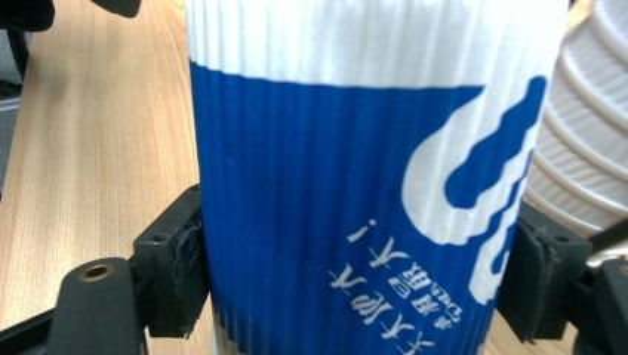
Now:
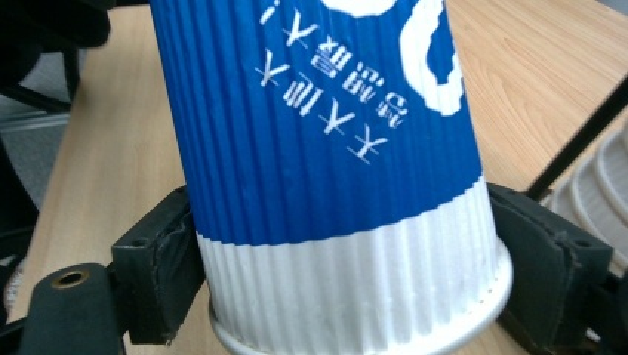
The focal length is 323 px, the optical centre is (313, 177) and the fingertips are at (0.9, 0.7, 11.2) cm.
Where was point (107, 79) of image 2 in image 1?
[58, 54]
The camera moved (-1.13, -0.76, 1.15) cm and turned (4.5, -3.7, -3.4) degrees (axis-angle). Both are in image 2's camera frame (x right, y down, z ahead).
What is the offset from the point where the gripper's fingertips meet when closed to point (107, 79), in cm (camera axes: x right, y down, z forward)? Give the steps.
In image 1: (58, 54)
Lens distortion: small
With the camera's turn undone = (58, 54) rotated by (-4.5, 3.7, 3.4) degrees = (103, 74)
Parallax in y = 74 − 79 = -5 px, too small to triangulate
Depth by eye ≈ 27.5 cm
Right of the camera ≈ -17.7 cm
Down from the camera ≈ -8.5 cm
Offset = (right, down, depth) − fingertips = (-17.7, -8.5, 27.5) − (0.9, 0.7, 11.2) = (-18.6, -9.2, 16.3) cm
Between the fingers? no
